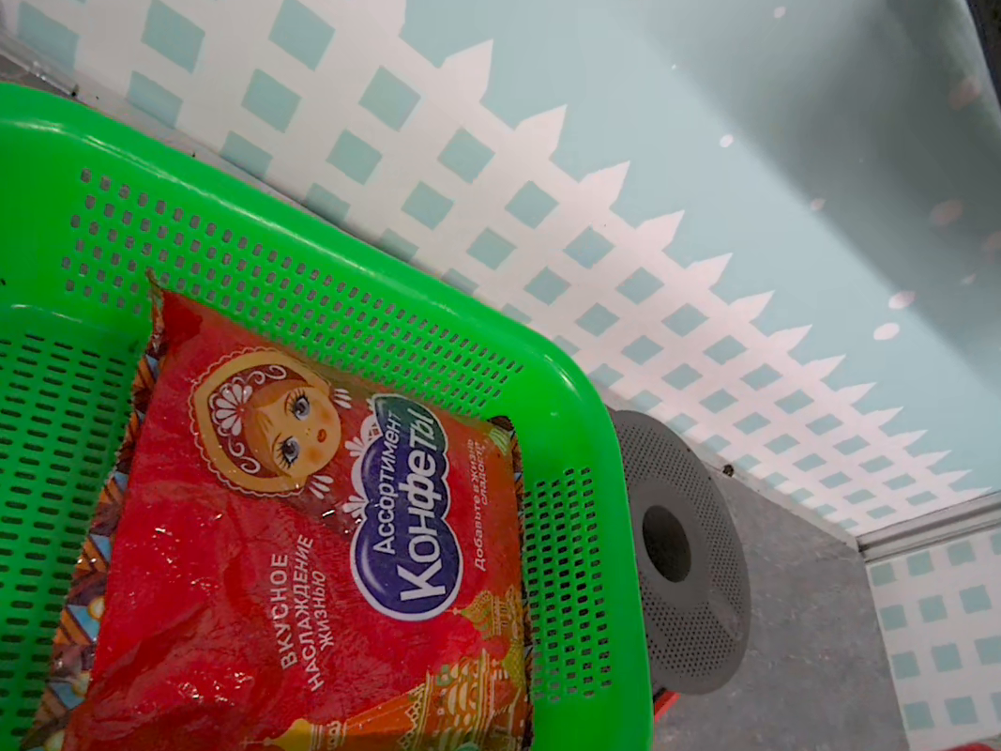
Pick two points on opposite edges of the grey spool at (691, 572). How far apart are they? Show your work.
Physical span ≈ 18.8 cm
Edge pixels: (670, 429), (709, 691)
Apparent span = √((709 - 670)² + (691 - 429)²) = 265 px
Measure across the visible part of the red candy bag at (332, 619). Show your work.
Physical span ≈ 22.4 cm
Edge pixels: (83, 546), (525, 677)
Apparent span = √((525 - 83)² + (677 - 546)²) = 461 px
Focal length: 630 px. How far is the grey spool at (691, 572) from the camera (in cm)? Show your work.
Depth = focal length × physical span / apparent span = 630 × 18.8 / 265 = 44.7 cm
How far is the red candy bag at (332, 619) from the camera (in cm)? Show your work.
Depth = focal length × physical span / apparent span = 630 × 22.4 / 461 = 30.6 cm
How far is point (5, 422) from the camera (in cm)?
28.8
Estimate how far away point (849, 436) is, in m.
0.687
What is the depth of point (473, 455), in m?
0.385
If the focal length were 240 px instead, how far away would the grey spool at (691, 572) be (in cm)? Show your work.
Depth = focal length × physical span / apparent span = 240 × 18.8 / 265 = 17.0 cm
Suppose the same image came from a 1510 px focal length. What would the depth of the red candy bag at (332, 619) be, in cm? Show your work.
Depth = focal length × physical span / apparent span = 1510 × 22.4 / 461 = 73.4 cm
